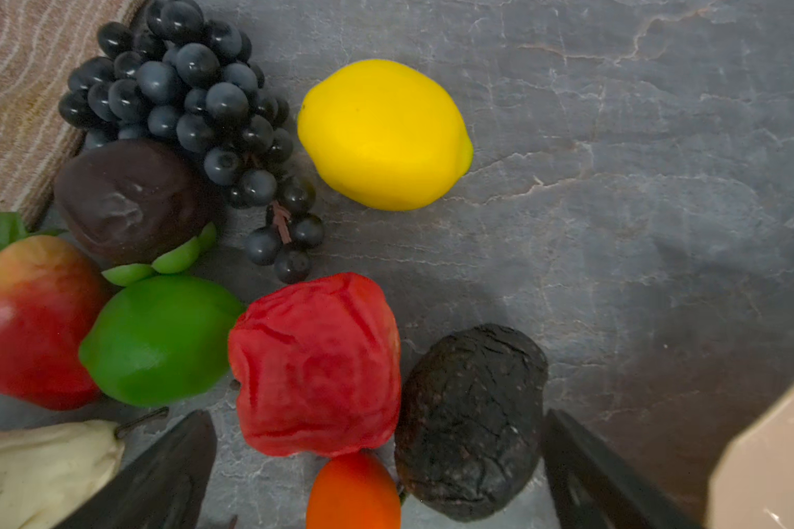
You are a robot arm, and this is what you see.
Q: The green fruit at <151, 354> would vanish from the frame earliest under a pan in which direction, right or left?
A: right
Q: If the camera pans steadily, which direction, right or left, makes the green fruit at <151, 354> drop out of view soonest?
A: right
